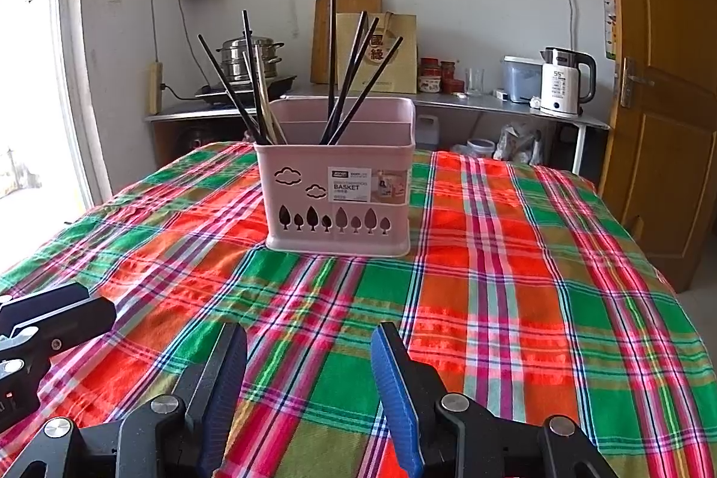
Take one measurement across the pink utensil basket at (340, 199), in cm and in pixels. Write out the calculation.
True size ≈ 14.0 cm
Opposite edges: (260, 176), (410, 176)
Size in pixels = 410 - 260 = 150 px
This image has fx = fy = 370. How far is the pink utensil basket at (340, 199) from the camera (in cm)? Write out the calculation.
Depth = focal length * true size / size in pixels = 370 * 14.0 / 150 = 34.5 cm
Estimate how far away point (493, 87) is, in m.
1.39
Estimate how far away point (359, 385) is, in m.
0.22
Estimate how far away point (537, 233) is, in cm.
36.7
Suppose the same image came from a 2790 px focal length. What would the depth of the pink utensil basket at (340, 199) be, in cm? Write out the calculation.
Depth = focal length * true size / size in pixels = 2790 * 14.0 / 150 = 260.4 cm
